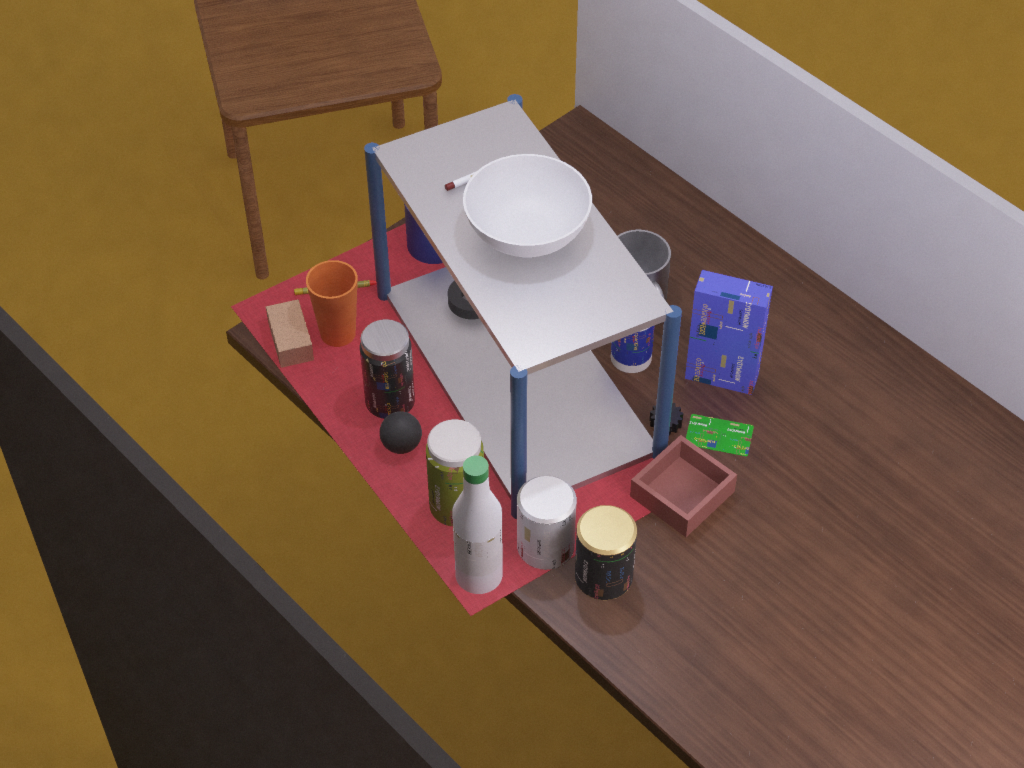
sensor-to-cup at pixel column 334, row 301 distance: 2.46m
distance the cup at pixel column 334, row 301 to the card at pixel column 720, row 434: 0.55m
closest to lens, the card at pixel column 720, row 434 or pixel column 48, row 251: the card at pixel column 720, row 434
